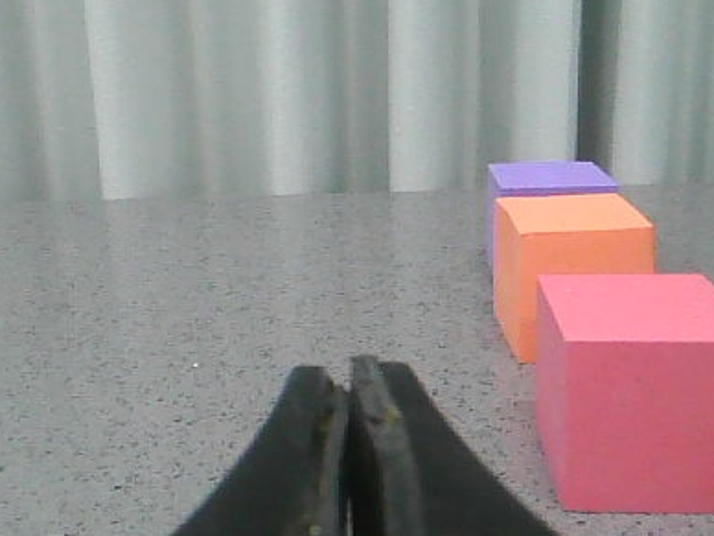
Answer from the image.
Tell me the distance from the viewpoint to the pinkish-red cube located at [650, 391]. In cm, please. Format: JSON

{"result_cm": 28.5}

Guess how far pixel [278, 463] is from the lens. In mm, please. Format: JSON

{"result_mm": 93}

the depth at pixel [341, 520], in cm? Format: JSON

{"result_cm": 10.0}

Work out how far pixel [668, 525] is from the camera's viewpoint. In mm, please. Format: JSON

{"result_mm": 293}

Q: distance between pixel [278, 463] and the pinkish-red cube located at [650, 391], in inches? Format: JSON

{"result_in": 8.5}

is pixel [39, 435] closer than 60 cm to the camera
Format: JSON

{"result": true}

